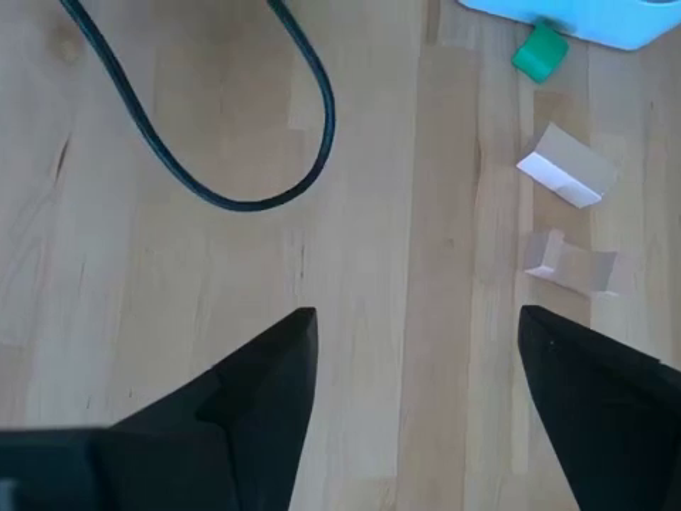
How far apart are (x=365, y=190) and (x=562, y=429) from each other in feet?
0.863

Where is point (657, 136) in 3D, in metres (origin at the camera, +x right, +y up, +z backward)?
(0.263, 0.098, -0.357)

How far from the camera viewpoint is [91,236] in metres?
0.314

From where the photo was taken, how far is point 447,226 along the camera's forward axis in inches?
13.12

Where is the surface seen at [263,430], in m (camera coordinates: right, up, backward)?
(-0.012, -0.027, -0.072)

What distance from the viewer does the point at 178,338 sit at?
30.9 centimetres

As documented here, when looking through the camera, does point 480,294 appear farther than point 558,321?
Yes

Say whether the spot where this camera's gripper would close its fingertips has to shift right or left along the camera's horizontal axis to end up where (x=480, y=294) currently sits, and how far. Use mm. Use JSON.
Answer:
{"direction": "right", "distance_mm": 84}

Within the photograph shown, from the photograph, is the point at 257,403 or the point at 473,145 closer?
the point at 257,403

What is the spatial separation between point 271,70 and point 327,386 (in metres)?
0.231

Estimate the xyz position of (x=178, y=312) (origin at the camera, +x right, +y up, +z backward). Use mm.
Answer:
(-107, -38, -311)

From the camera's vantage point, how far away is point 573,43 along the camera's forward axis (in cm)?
36.3

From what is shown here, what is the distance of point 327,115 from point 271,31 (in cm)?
7.7

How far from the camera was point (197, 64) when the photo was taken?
336 mm

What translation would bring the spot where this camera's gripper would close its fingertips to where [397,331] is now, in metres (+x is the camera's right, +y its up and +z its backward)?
(0.022, -0.035, -0.212)

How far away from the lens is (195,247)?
0.318 m

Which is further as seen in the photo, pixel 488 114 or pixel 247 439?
pixel 488 114

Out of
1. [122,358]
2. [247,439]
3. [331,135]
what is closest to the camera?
[247,439]

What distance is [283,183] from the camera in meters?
0.329

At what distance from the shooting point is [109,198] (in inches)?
12.54

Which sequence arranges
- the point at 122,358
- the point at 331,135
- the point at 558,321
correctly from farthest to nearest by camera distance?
the point at 331,135 → the point at 122,358 → the point at 558,321

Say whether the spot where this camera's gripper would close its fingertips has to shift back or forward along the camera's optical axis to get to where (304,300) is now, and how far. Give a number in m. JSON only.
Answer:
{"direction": "forward", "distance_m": 0.210}

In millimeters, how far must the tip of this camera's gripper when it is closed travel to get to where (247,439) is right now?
53

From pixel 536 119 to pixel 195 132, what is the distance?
260 mm

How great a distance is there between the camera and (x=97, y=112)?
0.326m

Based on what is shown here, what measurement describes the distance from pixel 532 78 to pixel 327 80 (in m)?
0.164
